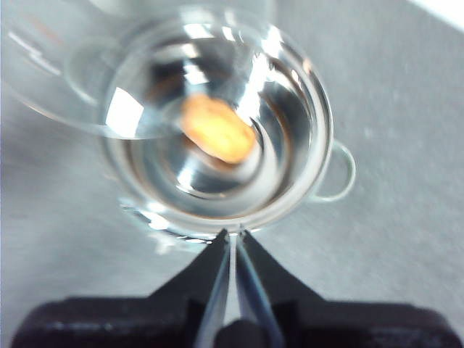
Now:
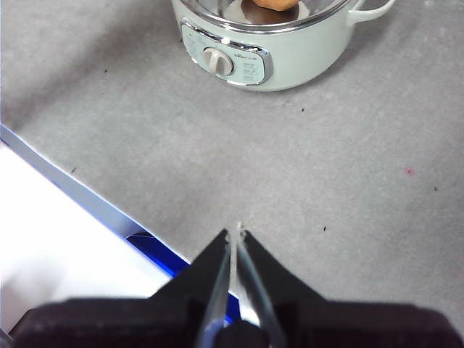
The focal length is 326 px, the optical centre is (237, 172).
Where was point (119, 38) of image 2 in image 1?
[37, 170]
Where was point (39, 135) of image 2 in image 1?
out of view
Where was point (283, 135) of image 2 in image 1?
hidden
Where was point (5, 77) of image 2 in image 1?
out of view
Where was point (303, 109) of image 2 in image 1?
hidden
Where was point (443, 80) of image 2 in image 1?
[387, 215]
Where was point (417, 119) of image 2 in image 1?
[367, 260]
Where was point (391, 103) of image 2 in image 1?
[343, 243]
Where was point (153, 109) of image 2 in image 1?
[86, 265]
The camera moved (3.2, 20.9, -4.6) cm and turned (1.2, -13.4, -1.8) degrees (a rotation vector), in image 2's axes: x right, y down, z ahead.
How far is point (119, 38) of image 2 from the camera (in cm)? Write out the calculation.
Same point in image 1: (37, 170)
Lens distortion: small
With the camera's turn undone = (37, 170) rotated by (-1.2, 13.4, 1.8) degrees = (130, 172)
Parallax in y = 172 - 38 = 134 px
Pixels from centre = 172 - 172 = 0 px
Depth = (focal length * move down - pixels from centre * move ahead) / parallax = (326 * 20.9 - 0 * (-4.6)) / 134 = (6813.4 - 0) / 134 = 6813.4 / 134 = 50.8 cm
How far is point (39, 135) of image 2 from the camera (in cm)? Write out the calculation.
Same point in image 1: out of view, so can't triangulate
Depth ≈ 47.5 cm
